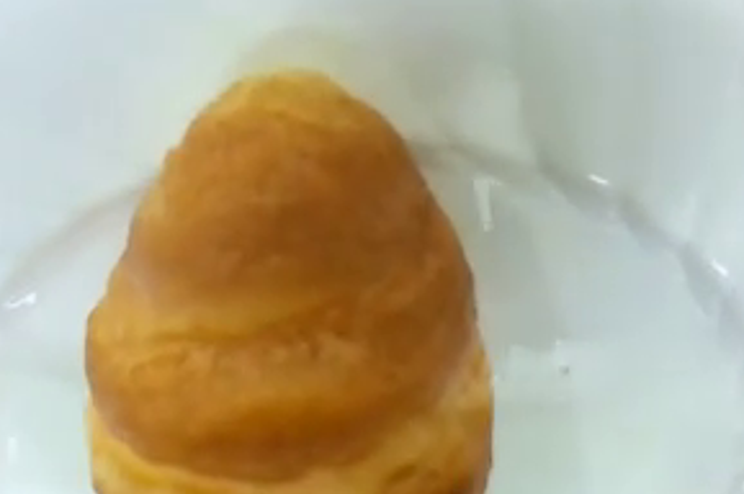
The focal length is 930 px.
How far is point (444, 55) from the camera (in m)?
0.103
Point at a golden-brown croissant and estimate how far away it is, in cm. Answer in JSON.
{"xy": [289, 392], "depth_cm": 9.3}
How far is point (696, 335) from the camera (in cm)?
12.6
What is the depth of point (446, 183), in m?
0.116
